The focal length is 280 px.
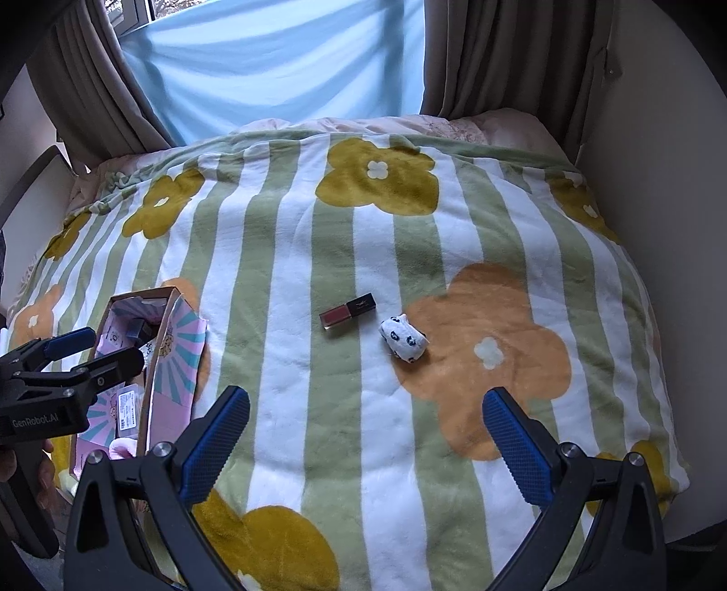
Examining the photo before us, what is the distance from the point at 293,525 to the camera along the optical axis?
245 millimetres

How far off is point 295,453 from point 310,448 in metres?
0.021

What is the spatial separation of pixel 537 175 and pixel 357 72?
2.265 ft

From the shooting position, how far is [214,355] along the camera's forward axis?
38.7cm

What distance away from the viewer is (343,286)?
430 millimetres

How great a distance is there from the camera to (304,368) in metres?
0.382

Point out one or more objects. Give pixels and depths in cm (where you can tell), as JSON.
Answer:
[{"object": "cardboard box", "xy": [157, 360], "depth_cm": 28.0}, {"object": "wall", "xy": [658, 137]}, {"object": "black cap", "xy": [348, 310], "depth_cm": 40.2}, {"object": "light blue sheet", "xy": [282, 64]}]

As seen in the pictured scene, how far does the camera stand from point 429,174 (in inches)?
19.40

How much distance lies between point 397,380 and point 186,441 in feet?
1.053

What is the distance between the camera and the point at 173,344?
322mm

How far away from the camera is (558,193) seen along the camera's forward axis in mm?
529

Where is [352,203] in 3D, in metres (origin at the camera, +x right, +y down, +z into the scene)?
(-0.021, -0.192, 0.474)

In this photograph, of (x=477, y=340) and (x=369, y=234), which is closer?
(x=477, y=340)

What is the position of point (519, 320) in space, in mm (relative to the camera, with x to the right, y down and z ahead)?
(239, 15, 380)

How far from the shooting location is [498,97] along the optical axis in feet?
1.961

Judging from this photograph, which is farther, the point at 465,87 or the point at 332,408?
the point at 465,87

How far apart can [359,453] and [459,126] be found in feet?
2.690

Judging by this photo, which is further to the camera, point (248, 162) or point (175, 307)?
point (248, 162)
